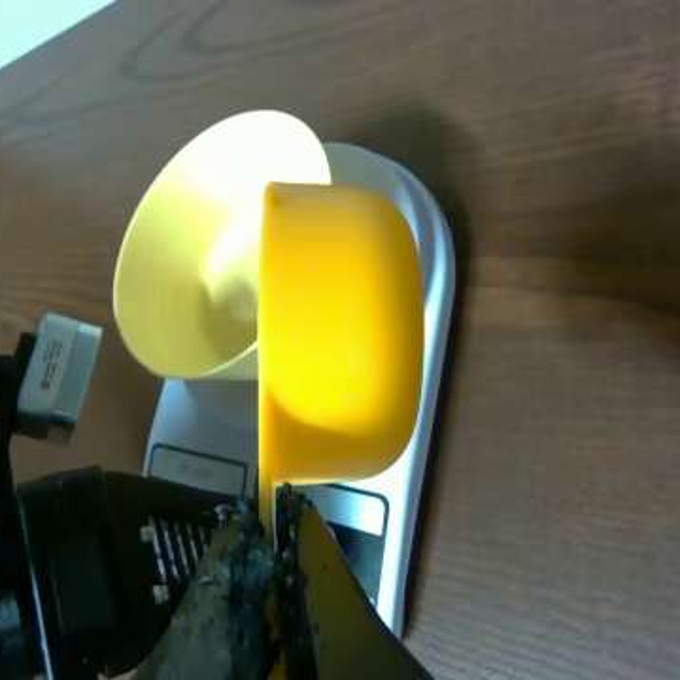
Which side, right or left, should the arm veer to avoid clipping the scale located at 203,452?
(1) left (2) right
(2) right
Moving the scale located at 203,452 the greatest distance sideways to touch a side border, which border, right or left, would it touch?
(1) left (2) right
(2) right
